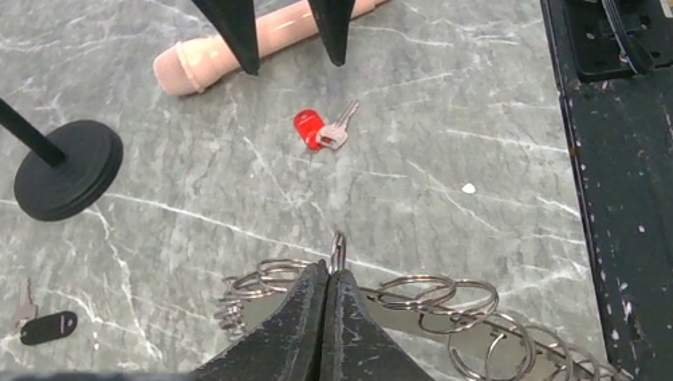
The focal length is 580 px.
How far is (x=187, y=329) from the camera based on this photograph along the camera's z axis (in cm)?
42.6

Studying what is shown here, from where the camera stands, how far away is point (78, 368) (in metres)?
0.44

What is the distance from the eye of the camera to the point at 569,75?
1.455 feet

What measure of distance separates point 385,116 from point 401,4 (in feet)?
0.45

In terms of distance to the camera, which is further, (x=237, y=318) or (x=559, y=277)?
(x=237, y=318)

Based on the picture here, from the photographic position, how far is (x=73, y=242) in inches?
20.20

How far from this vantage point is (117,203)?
52.3 centimetres

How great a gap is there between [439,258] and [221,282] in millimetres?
165

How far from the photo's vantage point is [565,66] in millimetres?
450

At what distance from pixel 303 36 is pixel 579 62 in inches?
9.85

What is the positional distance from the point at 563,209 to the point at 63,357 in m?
0.39

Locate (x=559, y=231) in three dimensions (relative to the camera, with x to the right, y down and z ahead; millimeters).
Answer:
(148, 27, 378)

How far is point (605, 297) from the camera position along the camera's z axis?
1.131 ft

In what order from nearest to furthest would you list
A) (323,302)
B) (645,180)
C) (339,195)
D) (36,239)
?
(323,302) → (645,180) → (339,195) → (36,239)

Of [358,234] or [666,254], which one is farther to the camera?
[358,234]

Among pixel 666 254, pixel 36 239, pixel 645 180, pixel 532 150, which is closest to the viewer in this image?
pixel 666 254

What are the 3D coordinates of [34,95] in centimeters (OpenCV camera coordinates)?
(-33.7, -10.5, 65.9)

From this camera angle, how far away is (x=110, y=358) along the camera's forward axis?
433 mm

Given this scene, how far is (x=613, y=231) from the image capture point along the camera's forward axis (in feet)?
1.20

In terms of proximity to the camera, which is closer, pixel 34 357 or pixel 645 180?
pixel 645 180

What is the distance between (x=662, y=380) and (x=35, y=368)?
43.9 centimetres

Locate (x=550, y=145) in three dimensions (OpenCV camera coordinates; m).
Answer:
(0.156, -0.032, 0.417)

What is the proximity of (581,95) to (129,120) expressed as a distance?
0.42m
